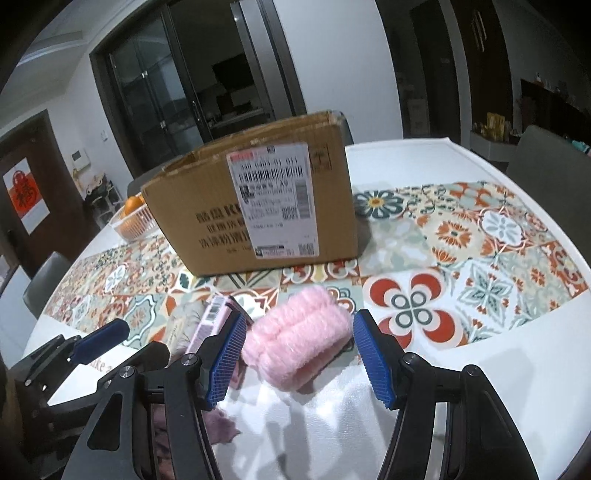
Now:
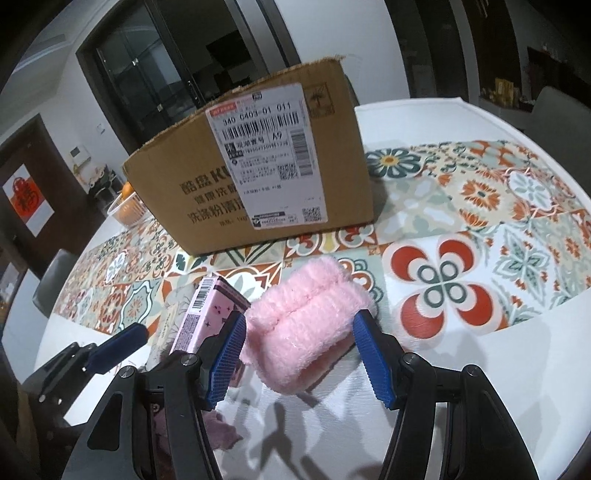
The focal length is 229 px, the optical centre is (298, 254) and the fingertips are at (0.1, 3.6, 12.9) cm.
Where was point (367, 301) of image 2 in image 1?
[348, 320]
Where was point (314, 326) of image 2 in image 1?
[307, 336]
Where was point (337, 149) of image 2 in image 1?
[331, 198]
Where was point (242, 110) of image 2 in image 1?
[257, 160]
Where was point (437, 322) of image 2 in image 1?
[406, 339]
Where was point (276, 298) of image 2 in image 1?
[278, 315]
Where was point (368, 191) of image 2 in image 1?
[354, 231]
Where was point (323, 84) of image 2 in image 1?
[324, 144]
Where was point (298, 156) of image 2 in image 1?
[299, 201]
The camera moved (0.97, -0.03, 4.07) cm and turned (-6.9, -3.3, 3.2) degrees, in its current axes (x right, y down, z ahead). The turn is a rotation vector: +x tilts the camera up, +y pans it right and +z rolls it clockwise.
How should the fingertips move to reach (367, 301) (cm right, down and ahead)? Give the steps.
In image 1: (348, 320)
Lens distortion: small
Without the rotation = (348, 320) rotated by (6.9, 3.3, -3.2) degrees = (363, 289)
Shift in y = 289 - 301 = -12 px
Pixels from centre = 289 - 254 = 35 px
Depth = (focal length × move down - pixels from centre × move ahead) / shift = (229 × (-0.03) - 35 × 4.07) / (-12) = (-6.87 - 142.45) / (-12) = -149.32 / (-12) = 12.4 cm
Right of the camera ≈ 3.9 cm
Down from the camera ≈ 2.7 cm
From the fingertips = (right, down, depth) - fingertips = (3.9, 2.7, 12.4) - (0.1, 3.6, 12.9) = (3.8, -0.9, -0.5) cm
Would closing now pinch that exact spot? maybe
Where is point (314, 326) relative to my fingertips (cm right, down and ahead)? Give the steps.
In image 1: (307, 336)
Lens distortion: too large to triangulate
Depth ≈ 11.7 cm
Right of the camera = (x - centre x) × depth / focal length = (314 - 298) × 11.7 / 229 = 0.8 cm
Down from the camera = (y - centre y) × depth / focal length = (326 - 254) × 11.7 / 229 = 3.7 cm
From the fingertips = (right, down, depth) - fingertips = (0.8, 3.7, 11.7) - (0.1, 3.6, 12.9) = (0.7, 0.1, -1.2) cm
Would closing now pinch that exact spot? yes
